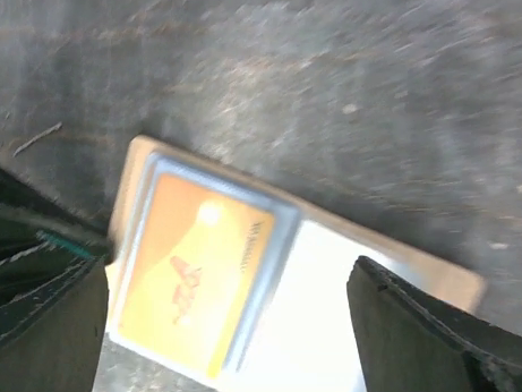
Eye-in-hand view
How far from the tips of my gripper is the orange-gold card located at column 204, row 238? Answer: About 6.5 centimetres.
